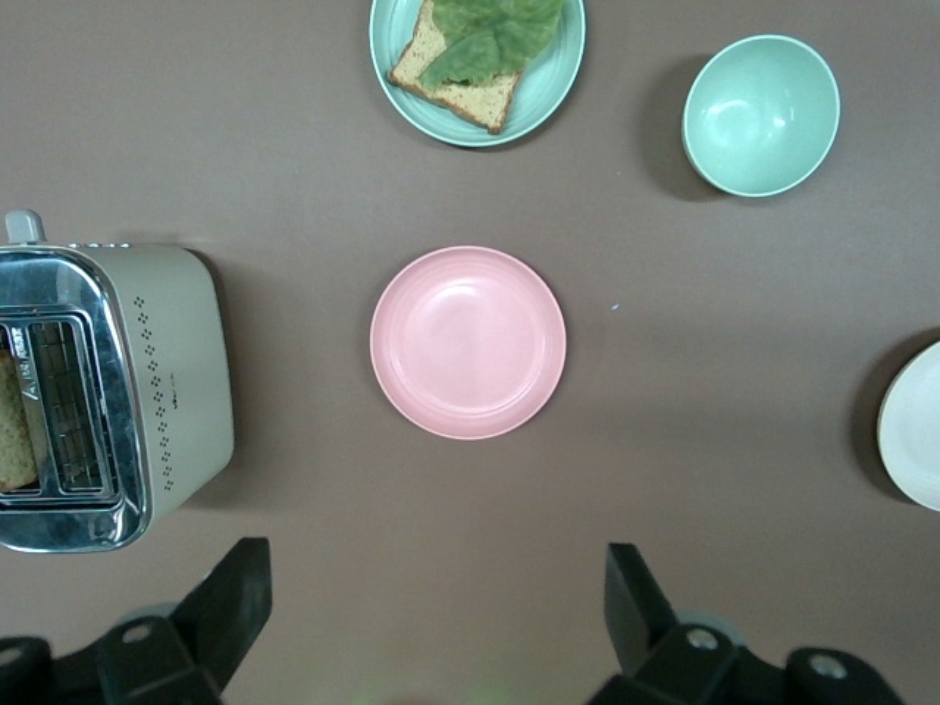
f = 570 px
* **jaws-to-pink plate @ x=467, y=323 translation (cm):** right 0.2, up 6.1, forward 43.9
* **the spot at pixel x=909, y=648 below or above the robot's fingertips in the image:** below
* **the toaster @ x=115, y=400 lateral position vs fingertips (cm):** left 27.1
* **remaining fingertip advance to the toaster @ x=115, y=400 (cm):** 27.8
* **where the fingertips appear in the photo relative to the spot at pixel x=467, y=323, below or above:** below
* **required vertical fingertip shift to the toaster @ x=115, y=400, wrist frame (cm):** up 0.6
